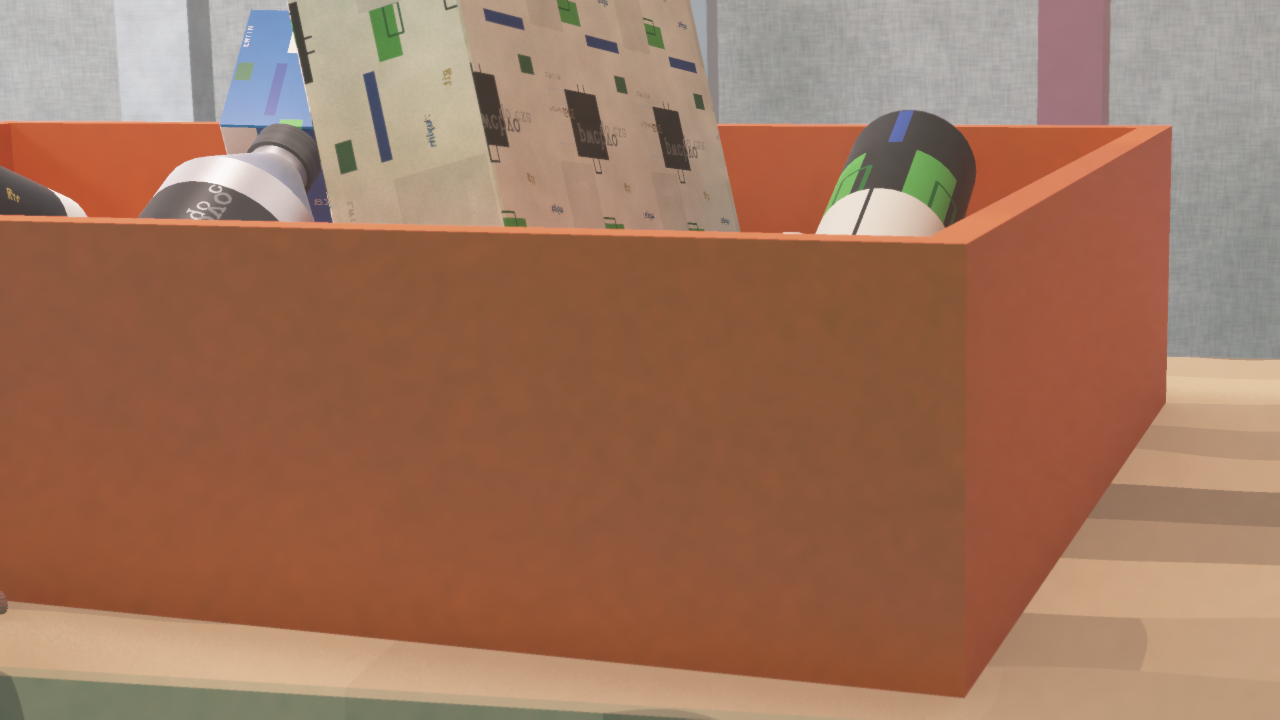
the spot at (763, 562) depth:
570 mm
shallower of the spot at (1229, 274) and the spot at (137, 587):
The spot at (137, 587)
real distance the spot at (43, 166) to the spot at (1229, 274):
3171 mm
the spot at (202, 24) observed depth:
2880 mm
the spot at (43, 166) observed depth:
1097 mm
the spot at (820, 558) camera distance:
564 mm
